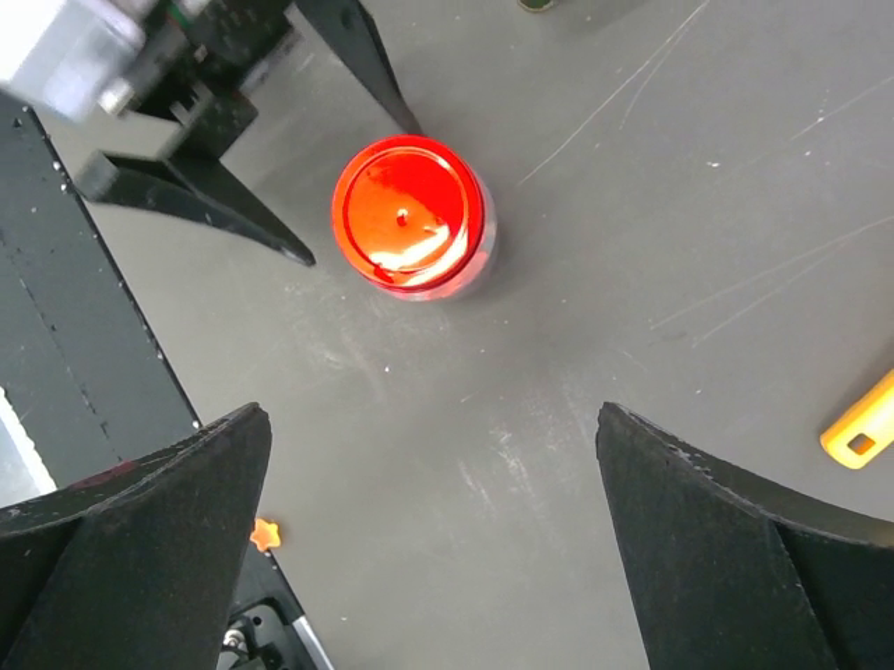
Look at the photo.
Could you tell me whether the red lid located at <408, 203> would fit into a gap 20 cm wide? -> Yep
